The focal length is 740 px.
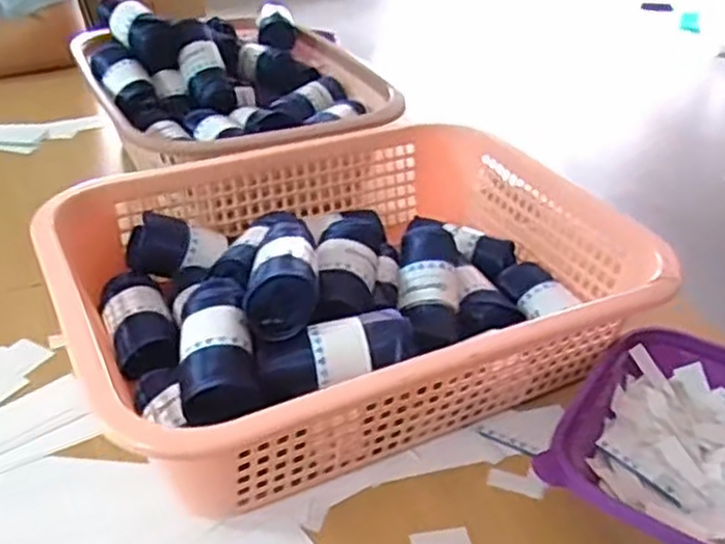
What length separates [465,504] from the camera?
0.452 meters

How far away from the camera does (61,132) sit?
860 millimetres

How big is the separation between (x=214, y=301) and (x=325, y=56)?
43.7cm

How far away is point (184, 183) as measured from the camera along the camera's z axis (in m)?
0.583

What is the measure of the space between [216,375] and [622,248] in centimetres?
30.1

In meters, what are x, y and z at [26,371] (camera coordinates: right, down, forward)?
(-0.241, 0.071, 0.530)

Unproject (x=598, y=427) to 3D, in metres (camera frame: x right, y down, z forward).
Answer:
(0.151, 0.099, 0.473)

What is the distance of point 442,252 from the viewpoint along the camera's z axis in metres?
0.550

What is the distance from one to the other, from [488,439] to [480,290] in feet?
0.370

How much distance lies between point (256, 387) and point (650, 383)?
0.273 m

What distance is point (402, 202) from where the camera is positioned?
69.1 centimetres

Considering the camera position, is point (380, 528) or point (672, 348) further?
point (672, 348)

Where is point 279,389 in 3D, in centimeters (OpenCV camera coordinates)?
(-4.8, 6.9, 43.3)

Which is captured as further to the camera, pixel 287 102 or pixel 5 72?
pixel 5 72

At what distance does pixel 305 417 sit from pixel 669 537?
20.4 cm

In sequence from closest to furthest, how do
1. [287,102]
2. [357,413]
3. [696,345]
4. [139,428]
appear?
[139,428], [357,413], [696,345], [287,102]

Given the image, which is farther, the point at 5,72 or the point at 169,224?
the point at 5,72

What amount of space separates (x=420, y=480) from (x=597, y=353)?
5.96 inches

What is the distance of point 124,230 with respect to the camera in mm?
567

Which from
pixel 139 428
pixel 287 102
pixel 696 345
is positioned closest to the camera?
pixel 139 428

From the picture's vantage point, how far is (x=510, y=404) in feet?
1.641

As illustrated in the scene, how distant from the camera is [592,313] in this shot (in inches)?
18.47

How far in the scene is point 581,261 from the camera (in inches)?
22.41
